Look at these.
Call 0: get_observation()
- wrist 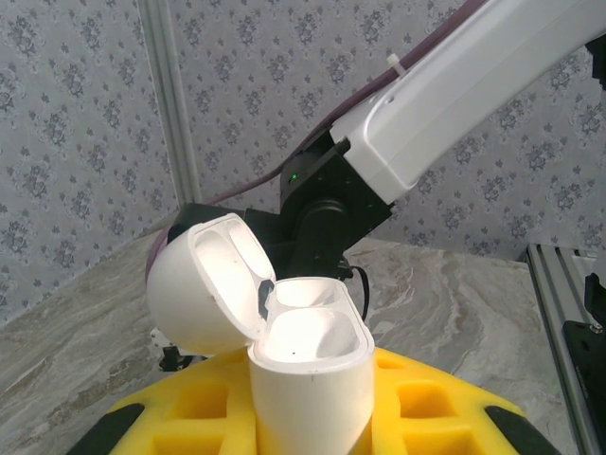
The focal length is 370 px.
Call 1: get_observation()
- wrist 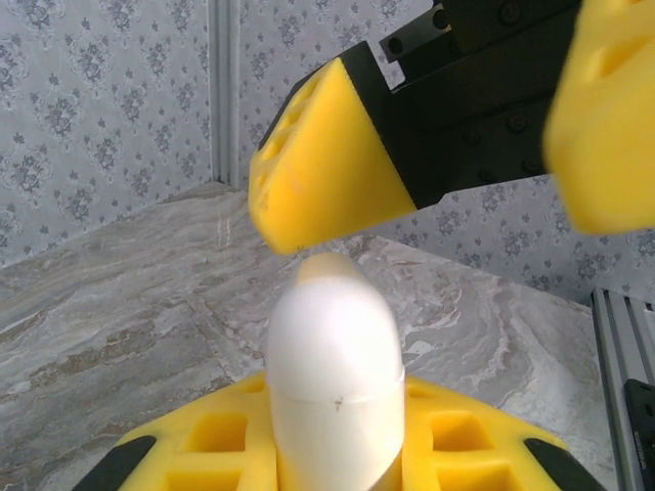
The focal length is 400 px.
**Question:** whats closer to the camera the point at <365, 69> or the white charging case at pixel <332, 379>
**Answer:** The nearer one is the white charging case at pixel <332, 379>.

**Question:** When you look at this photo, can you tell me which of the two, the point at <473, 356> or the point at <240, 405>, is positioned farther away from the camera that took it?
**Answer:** My answer is the point at <473, 356>.

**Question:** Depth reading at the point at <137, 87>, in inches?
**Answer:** 24.7 inches.

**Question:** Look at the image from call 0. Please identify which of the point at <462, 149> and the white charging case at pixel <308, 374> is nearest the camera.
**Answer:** Going with the white charging case at pixel <308, 374>.

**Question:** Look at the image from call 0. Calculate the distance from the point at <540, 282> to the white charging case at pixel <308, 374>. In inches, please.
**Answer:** ~25.1 inches

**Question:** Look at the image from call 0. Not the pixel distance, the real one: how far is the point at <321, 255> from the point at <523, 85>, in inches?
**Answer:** About 6.4 inches apart.

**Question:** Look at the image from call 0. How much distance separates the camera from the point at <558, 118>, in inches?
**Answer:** Estimated at 22.7 inches.

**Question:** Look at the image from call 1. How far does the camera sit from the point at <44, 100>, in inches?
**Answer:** Somewhere near 20.1 inches.

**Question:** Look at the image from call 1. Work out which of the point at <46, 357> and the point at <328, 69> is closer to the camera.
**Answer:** The point at <328, 69> sits closer.

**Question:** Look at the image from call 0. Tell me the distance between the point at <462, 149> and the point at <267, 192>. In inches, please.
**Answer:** 16.1 inches

